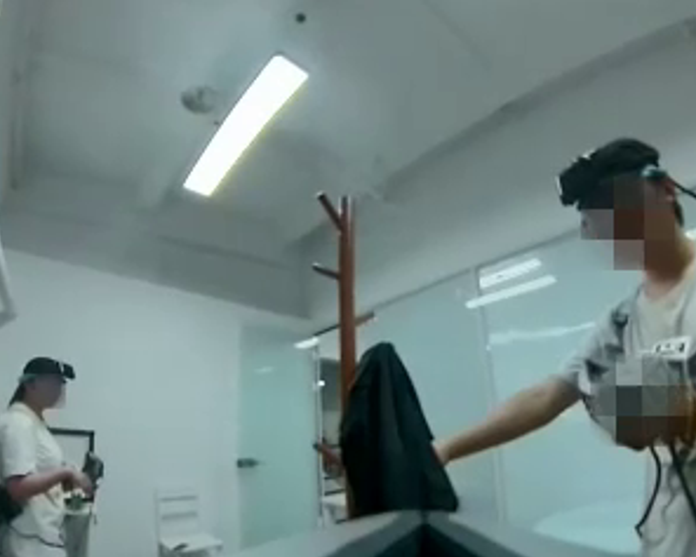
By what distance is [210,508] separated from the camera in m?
2.650

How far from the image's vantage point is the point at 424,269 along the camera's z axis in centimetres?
304.4

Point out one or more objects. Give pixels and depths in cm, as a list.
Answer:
- garment (389,438): 53.0 cm

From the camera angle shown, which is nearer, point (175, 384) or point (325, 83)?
point (325, 83)

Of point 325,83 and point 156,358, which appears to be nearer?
point 325,83

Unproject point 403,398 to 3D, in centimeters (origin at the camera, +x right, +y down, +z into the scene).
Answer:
(9.5, 21.2, 60.0)

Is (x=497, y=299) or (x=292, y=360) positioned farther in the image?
(x=292, y=360)

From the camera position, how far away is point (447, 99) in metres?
2.567

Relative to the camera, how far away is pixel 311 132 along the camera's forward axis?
2.895m

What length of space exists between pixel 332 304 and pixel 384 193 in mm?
1266

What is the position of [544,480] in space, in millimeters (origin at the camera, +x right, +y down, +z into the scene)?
(1221, 1257, 1775)

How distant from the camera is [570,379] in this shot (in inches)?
26.33

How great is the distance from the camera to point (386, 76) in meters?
2.428

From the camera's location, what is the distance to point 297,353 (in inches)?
149.13

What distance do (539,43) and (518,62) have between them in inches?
7.81

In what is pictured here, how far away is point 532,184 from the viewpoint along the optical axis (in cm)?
246.6

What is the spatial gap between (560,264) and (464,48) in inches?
63.14

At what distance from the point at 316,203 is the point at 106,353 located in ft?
7.650
